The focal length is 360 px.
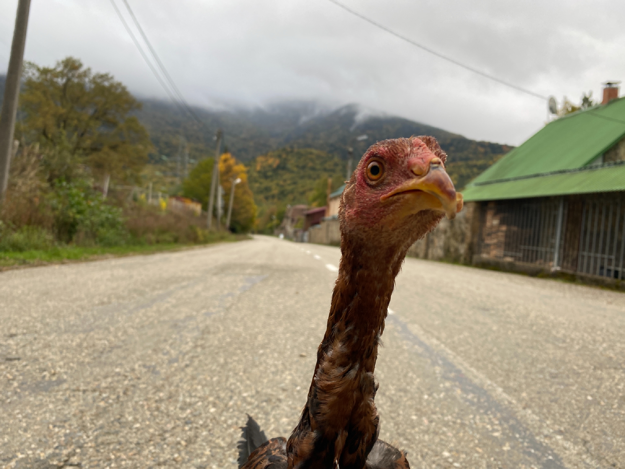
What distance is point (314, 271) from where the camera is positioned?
958 centimetres

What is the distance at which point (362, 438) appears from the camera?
3.21 feet

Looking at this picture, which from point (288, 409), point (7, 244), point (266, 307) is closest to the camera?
point (288, 409)

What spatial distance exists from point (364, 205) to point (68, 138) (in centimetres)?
2807

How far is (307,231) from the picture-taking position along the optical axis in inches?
2581

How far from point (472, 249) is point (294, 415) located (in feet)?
52.0

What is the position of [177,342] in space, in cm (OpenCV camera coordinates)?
(-119, 96, 321)

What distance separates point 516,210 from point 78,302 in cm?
1463

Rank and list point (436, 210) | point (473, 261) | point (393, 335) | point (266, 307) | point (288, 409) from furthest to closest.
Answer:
point (473, 261) > point (266, 307) > point (393, 335) > point (288, 409) > point (436, 210)

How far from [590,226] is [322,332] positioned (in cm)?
1111

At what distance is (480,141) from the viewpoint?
2155 centimetres

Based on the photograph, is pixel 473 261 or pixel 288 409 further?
pixel 473 261

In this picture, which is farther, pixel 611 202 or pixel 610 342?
pixel 611 202

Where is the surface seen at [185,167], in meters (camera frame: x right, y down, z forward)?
(-25.87, -13.66, 73.62)

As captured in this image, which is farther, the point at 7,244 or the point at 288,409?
the point at 7,244

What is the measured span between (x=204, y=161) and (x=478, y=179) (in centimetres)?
3832

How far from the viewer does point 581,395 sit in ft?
8.18

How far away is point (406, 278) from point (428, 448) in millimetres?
7490

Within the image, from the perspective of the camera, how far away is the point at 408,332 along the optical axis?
13.1 feet

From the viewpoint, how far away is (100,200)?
12.3 m

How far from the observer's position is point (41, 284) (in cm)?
535

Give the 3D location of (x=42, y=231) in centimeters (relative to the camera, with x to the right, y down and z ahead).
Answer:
(-687, -8, 921)

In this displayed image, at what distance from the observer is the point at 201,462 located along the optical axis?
1599 mm
